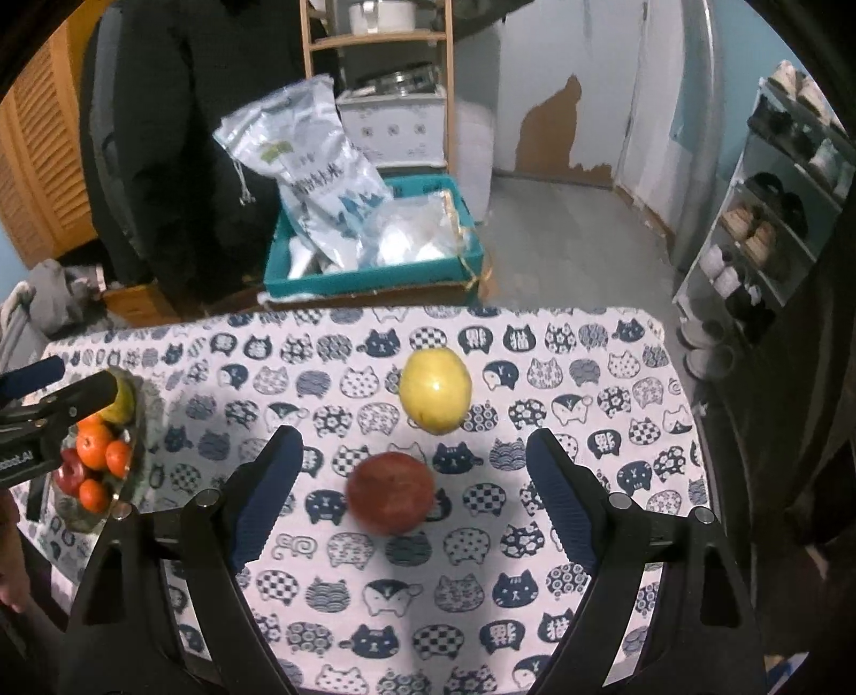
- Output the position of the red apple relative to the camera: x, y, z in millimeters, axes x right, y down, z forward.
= (-18, 110, 232)
